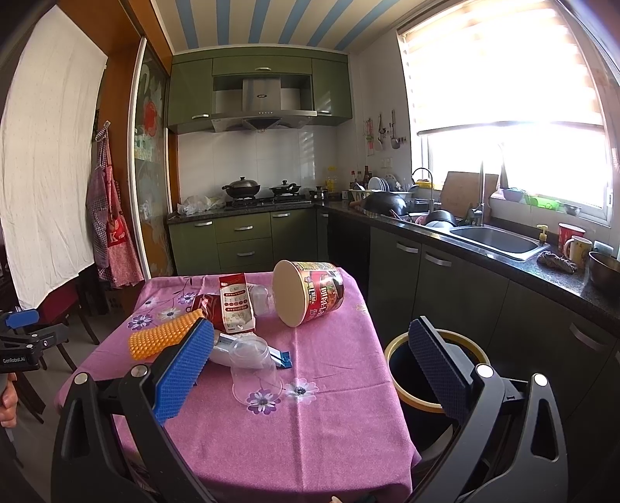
Give me the width of the large instant-noodle tub, please. In metres, please. Tell me briefly. Answer: 0.143 m, roughly.
If you stretched a string from the large instant-noodle tub located at x=310, y=298 straight to the dark bin located at x=399, y=372, how long would it be? In metres, please. Answer in a sentence. Answer: The distance is about 0.275 m.
